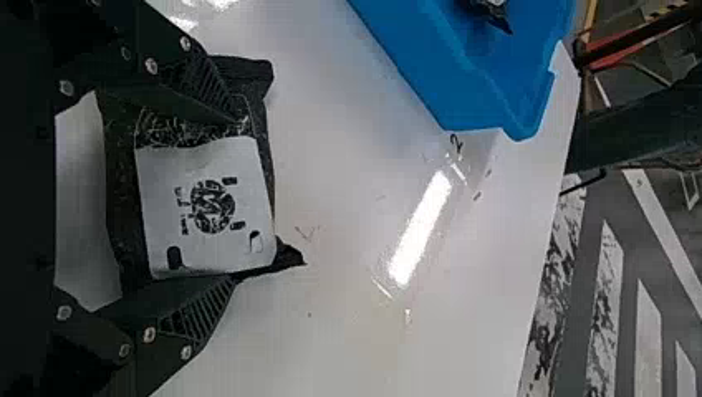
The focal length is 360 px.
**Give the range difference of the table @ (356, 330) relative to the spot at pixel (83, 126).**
7.1 centimetres

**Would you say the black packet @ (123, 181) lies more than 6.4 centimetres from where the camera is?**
Yes

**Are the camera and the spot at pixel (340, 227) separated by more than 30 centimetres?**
No

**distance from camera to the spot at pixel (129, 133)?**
15.5 centimetres

